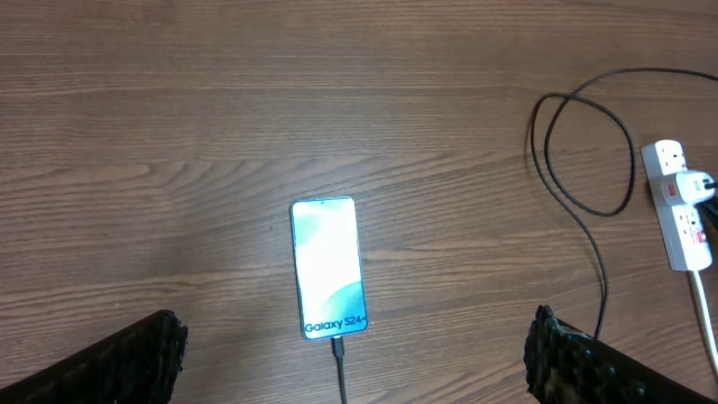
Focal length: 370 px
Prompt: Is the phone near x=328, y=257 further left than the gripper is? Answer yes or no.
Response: Yes.

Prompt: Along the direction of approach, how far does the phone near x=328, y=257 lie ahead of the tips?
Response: Approximately 28.2 cm.

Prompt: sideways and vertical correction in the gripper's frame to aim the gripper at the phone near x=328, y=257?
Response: Left by 3.7 cm and down by 17.2 cm.

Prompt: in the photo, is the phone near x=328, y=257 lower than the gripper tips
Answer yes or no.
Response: No.

